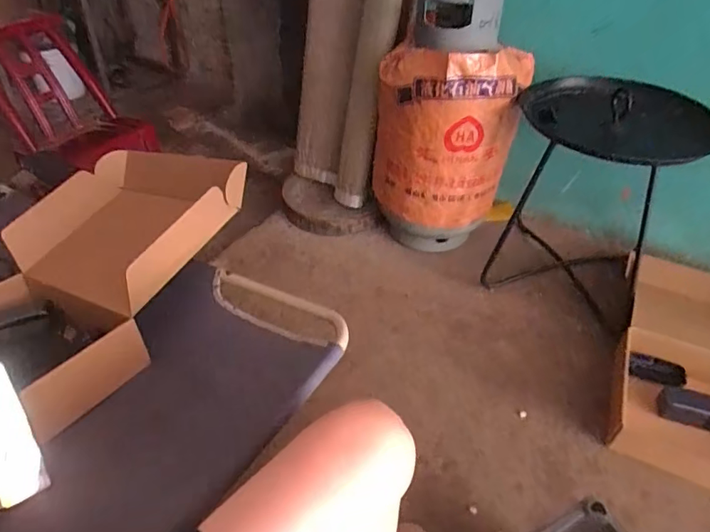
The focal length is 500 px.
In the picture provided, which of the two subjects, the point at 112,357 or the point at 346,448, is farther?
the point at 112,357

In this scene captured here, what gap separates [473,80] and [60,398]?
0.926 metres

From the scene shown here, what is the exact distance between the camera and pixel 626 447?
3.185 ft

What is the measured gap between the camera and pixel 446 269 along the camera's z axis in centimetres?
128.7

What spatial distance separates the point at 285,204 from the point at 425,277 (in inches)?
18.69

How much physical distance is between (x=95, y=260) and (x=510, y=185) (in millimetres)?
1060

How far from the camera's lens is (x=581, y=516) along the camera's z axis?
0.665 metres

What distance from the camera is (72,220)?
1069mm

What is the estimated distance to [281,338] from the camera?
0.699 m

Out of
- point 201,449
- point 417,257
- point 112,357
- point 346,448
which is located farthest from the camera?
point 417,257

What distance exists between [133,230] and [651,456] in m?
1.122

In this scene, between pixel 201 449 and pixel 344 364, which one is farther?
pixel 344 364

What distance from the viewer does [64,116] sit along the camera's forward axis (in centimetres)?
168.4

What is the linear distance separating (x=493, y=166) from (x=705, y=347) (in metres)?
0.594

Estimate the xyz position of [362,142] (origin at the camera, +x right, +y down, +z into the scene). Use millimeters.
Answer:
(21, -357, 1431)

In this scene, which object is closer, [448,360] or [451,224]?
[448,360]

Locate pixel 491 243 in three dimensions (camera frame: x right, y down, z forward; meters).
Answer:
(0.352, -0.059, 1.301)

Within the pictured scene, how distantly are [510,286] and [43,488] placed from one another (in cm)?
102.2

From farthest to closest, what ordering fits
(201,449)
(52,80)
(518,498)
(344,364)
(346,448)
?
(52,80)
(344,364)
(518,498)
(201,449)
(346,448)

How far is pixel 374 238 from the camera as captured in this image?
139.0cm

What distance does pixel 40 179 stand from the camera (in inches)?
49.01

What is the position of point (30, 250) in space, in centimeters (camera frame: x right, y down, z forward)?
(-72.4, -3.5, 110.0)

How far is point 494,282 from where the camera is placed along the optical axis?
125.2 centimetres
